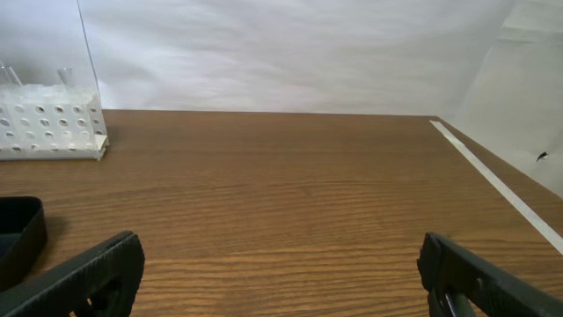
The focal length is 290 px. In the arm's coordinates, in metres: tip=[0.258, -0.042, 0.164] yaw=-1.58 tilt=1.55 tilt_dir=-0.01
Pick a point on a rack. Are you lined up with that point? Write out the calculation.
Rack: pixel (48, 128)
Where the gripper would land, going straight down: below the image
Error right in the image ≈ -0.312 m
Error up in the image ≈ 0.284 m
Image right, in the arm's axes = (cos(yaw), sin(yaw)) = (cos(-1.58), sin(-1.58)) = (-0.009, -1.000)
Image up, in the arm's axes = (-sin(yaw), cos(yaw)) = (1.000, -0.009)
Move = error right × image right + error up × image up = -0.312 × (-0.009, -1.000) + 0.284 × (1.000, -0.009) = (0.287, 0.309) m
Target = tip + move = (0.258, -0.042) + (0.287, 0.309) = (0.545, 0.267) m
Distance to move = √(0.287² + 0.309²) = 0.422 m
Lined up (within 0.02 m)? 0.422 ≥ 0.02, so no
